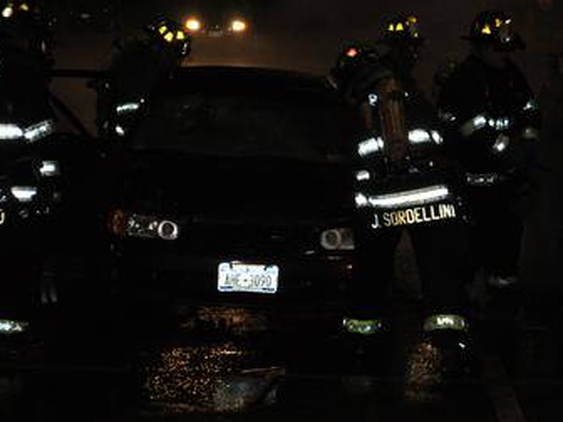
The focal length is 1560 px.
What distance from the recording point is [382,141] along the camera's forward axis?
7.48m

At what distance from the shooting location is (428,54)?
138ft

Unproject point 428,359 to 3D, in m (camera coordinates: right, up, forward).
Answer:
(0.75, -0.76, 8.03)

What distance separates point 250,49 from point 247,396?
1655 inches

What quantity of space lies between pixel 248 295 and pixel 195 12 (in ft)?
170

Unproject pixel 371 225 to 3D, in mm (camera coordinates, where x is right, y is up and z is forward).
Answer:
(444, -71, 7747)

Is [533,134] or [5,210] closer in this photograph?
[5,210]

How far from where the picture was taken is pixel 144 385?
287 inches

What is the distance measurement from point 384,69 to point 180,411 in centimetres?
190

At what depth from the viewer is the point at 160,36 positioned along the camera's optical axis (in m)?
11.8

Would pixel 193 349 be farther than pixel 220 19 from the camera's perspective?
No

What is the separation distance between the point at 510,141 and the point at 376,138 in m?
2.04

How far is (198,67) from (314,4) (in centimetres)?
6129

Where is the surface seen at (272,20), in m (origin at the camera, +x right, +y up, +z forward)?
(-0.40, 8.25, 67.74)

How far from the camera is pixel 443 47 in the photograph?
45091 millimetres

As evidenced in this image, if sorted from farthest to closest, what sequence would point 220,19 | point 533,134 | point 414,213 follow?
point 220,19, point 533,134, point 414,213

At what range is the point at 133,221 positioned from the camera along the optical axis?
813 centimetres

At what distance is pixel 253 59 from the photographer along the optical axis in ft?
139

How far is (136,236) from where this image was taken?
8090mm

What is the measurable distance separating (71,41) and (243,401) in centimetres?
4681

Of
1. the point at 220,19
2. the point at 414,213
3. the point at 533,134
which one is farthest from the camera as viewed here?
the point at 220,19

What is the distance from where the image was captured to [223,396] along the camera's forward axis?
7140 millimetres
